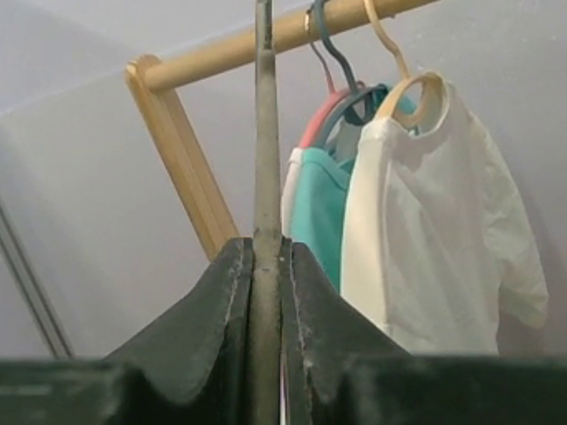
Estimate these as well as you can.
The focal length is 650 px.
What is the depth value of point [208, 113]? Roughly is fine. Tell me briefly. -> It's roughly 89cm from the lens.
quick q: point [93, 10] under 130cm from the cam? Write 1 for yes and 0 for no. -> 1
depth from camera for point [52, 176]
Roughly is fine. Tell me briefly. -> 104cm or so.
